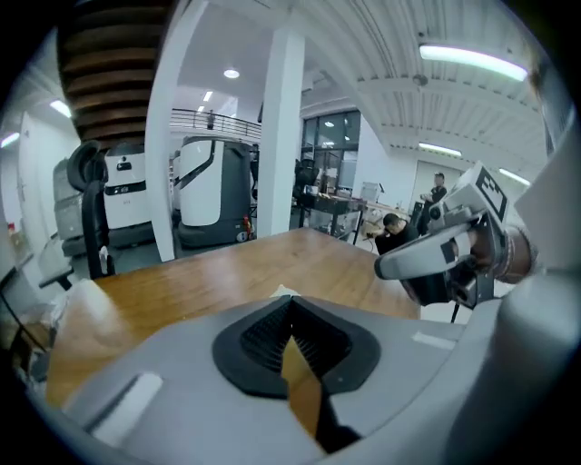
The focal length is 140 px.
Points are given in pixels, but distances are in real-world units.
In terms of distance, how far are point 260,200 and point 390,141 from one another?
522.4 centimetres

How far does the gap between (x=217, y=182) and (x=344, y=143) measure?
20.461 ft

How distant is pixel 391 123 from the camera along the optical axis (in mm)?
2545

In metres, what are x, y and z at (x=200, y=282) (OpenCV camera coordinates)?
(-0.229, 0.132, 0.299)

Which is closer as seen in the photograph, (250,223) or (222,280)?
(222,280)

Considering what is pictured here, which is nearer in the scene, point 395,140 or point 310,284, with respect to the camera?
point 310,284

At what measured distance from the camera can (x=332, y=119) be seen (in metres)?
5.258

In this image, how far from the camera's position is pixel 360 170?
5112mm

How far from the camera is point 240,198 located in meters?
1.301

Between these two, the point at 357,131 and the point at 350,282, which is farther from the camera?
the point at 357,131

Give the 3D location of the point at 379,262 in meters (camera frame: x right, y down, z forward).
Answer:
(0.086, 0.031, 0.117)

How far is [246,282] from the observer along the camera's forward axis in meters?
0.328

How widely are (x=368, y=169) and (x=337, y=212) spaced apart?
5.068 m

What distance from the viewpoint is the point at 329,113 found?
506.2cm

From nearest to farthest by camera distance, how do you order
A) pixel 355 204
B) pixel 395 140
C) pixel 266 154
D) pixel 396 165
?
pixel 266 154
pixel 355 204
pixel 395 140
pixel 396 165

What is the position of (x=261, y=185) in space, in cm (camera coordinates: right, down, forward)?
(-24.7, -38.9, 113.3)

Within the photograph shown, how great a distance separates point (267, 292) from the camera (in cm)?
30.6

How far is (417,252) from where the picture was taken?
0.308 feet

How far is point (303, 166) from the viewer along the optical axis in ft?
8.797

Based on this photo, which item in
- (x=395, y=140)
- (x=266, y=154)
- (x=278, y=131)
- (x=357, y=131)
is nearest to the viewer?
(x=278, y=131)

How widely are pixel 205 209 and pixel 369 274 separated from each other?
1.294 m

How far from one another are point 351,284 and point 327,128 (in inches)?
293.65

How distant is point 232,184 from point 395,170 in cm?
584.3
